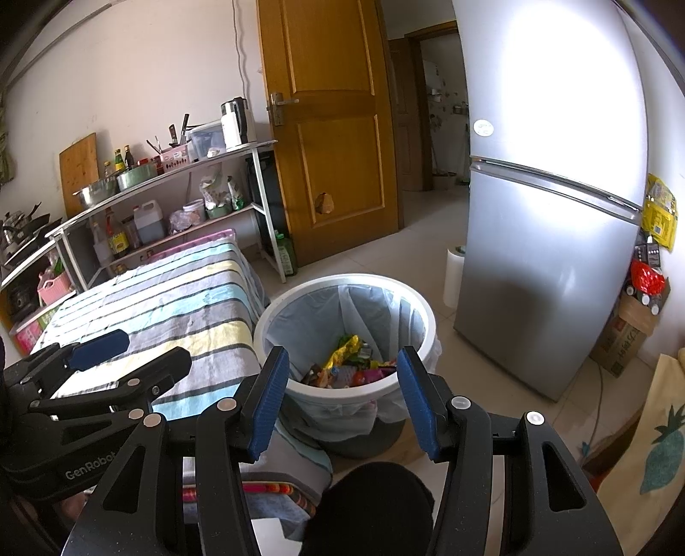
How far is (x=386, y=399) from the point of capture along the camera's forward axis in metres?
0.267

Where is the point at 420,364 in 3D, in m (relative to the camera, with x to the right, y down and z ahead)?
(0.032, 0.031, 0.101)

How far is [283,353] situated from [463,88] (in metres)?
4.009

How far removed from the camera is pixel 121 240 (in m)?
1.025

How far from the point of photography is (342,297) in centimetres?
44.9

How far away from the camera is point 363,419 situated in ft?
0.874

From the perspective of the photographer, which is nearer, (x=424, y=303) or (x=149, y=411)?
(x=149, y=411)

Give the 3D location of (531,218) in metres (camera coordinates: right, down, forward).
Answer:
(0.445, -0.162, 0.486)

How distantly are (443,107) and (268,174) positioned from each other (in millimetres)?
2692

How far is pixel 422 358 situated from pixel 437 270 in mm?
1137

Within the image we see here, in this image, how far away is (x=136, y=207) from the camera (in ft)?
3.423

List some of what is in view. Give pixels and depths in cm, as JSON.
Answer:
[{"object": "trash bin", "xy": [274, 312], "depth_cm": 38.4}, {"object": "metal shelf rack", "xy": [185, 170], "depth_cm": 94.1}, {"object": "wooden door", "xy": [333, 128], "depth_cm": 123.3}, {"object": "tiled floor", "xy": [419, 239], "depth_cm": 164.8}, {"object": "silver refrigerator", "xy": [552, 239], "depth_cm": 45.2}]

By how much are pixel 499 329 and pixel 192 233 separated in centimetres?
147.1

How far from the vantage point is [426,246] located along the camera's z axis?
1560 mm

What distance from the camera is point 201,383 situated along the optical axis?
0.731 ft

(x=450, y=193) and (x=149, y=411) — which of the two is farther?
(x=450, y=193)

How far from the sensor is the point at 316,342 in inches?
17.85

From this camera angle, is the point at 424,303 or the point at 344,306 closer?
the point at 424,303
